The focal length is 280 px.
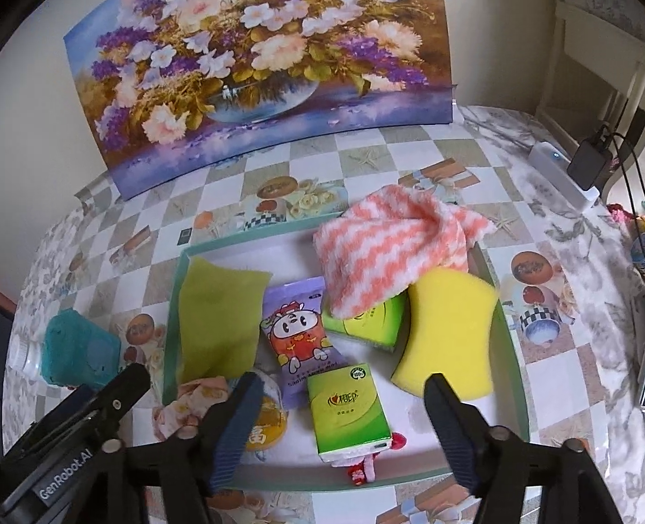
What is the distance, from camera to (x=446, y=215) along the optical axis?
0.589 ft

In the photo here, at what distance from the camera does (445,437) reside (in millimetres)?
75

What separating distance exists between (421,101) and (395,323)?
341 millimetres

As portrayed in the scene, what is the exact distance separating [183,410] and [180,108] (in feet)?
1.344

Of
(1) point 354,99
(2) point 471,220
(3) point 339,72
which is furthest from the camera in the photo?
(1) point 354,99

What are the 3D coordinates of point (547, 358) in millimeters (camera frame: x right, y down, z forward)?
(203, 80, 183)

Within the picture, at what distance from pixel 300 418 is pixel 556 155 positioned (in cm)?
45.8

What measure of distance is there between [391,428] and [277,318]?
0.122m

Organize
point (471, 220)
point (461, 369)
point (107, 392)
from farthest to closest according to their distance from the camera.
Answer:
1. point (471, 220)
2. point (461, 369)
3. point (107, 392)

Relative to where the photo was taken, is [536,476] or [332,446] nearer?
[536,476]

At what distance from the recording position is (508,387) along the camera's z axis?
170 millimetres

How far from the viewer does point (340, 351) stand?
224 mm

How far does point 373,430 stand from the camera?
0.148m

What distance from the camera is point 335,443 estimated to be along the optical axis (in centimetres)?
14.5

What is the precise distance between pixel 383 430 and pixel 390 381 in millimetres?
59

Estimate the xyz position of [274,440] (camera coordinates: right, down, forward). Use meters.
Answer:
(-0.036, 0.122, 0.166)

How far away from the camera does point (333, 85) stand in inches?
13.64

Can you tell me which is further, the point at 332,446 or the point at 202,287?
the point at 202,287

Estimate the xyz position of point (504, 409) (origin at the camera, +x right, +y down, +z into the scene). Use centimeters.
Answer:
(14.5, 11.3, 16.7)

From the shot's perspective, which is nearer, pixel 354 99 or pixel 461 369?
pixel 461 369

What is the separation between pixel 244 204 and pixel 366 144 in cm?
18.3

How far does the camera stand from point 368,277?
0.602ft

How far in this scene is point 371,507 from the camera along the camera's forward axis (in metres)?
0.152
